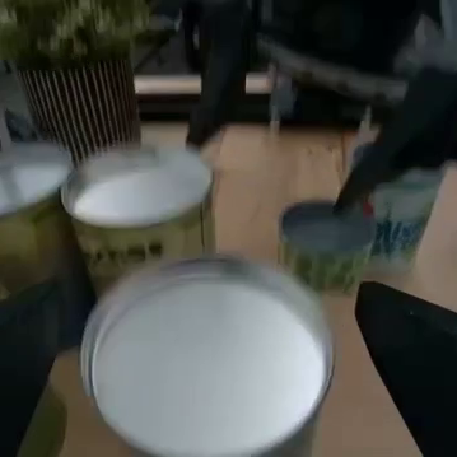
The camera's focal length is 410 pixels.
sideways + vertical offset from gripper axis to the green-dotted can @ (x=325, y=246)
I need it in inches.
3.4 in right and 1.9 in down
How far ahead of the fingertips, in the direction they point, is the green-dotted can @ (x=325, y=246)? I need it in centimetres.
16.4 cm
